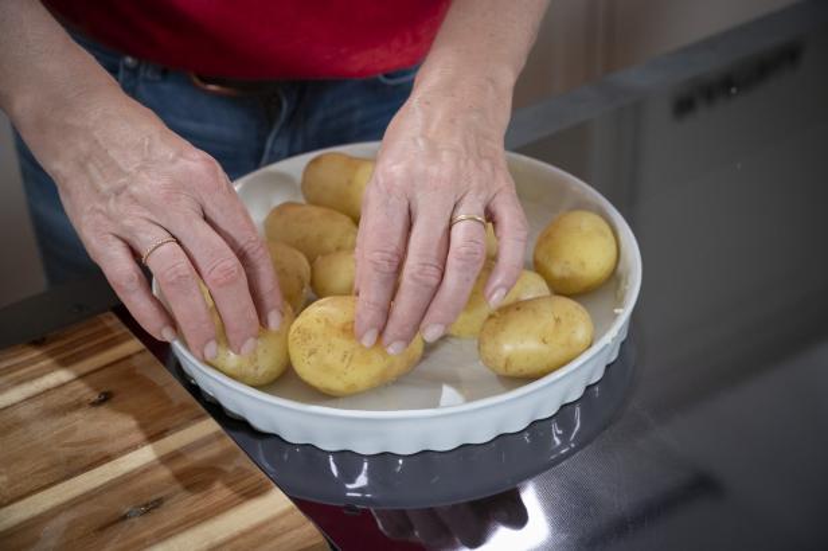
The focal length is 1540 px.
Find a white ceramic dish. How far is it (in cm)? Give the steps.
Position in the image: (446, 364)
Edge pixels: (229, 409), (640, 284)
Size in pixels = √((640 − 229)² + (409 − 284)²) = 430 px
Physical size ≈ 26.0 cm
Distance = focal length × physical size ÷ size in pixels = 1540 × 26.0 ÷ 430 = 93.1 cm
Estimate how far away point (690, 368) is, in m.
0.962
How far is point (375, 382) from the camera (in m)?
0.924
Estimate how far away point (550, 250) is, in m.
1.020
